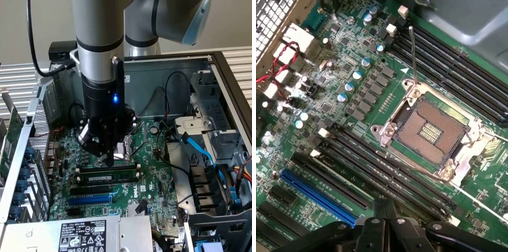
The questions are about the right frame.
Prompt: How much distance separates the camera from the point at column 310, row 165 in metres?
Response: 0.196 m

Prompt: What depth would a depth sensor at the camera report for the open CPU socket at column 430, row 129 in metres?
Response: 0.212 m

Prompt: Measure the straight-line distance from the point at column 367, row 34 to the open CPU socket at column 430, row 129. [metres]
Response: 0.115 m

Prompt: Distance of the point at column 438, row 176 from the lens in metres?
Response: 0.211 m

Prompt: So how far away from us is the point at column 332, row 9 in this picture in metres?
Response: 0.202 m

Prompt: what is distance of the point at column 401, row 97 to the camera
[metres]
Response: 0.211 m

Prompt: depth from camera for the point at column 272, row 189
[metres]
Response: 0.195 m

Prompt: depth of the point at column 367, row 34
[metres]
Response: 0.209 m

